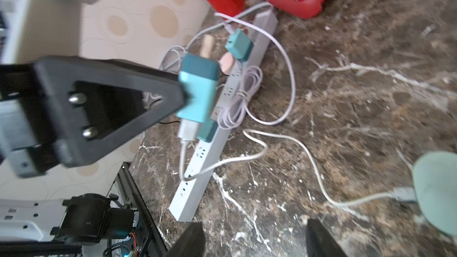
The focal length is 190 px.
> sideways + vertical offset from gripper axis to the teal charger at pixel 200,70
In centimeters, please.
3.9cm to the left and 6.1cm up
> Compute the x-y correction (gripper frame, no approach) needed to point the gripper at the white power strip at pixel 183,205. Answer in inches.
5.1in to the left and 7.3in down
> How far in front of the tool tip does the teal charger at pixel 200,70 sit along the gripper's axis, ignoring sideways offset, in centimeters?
7.0cm
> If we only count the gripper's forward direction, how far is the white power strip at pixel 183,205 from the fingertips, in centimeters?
17.6cm
